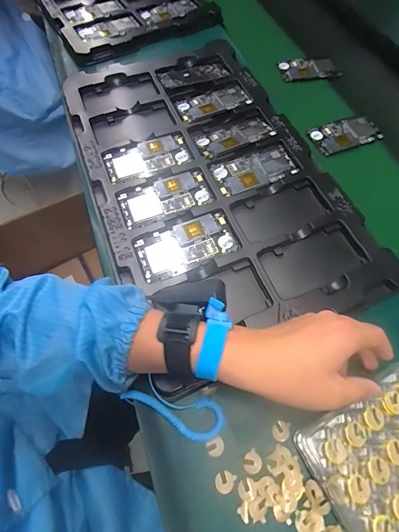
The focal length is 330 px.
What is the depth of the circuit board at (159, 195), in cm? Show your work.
Edge pixels: (121, 213), (206, 183)
Real size ≈ 13.1 cm
Size in pixels = sqrt((206 - 121)^2 + (213 - 183)^2) = 90 px
Distance = focal length * real size / size in pixels = 330 * 13.1 / 90 = 48.0 cm
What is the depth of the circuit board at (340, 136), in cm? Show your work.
Edge pixels: (313, 144), (375, 125)
Real size ≈ 11.4 cm
Size in pixels = sqrt((375 - 313)^2 + (144 - 125)^2) = 65 px
Distance = focal length * real size / size in pixels = 330 * 11.4 / 65 = 57.9 cm
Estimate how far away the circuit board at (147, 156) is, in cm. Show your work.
Edge pixels: (106, 171), (186, 145)
Real size ≈ 13.3 cm
Size in pixels = sqrt((186 - 106)^2 + (171 - 145)^2) = 84 px
Distance = focal length * real size / size in pixels = 330 * 13.3 / 84 = 52.2 cm
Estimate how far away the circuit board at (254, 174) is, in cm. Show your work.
Edge pixels: (217, 182), (291, 158)
Real size ≈ 11.9 cm
Size in pixels = sqrt((291 - 217)^2 + (182 - 158)^2) = 78 px
Distance = focal length * real size / size in pixels = 330 * 11.9 / 78 = 50.3 cm
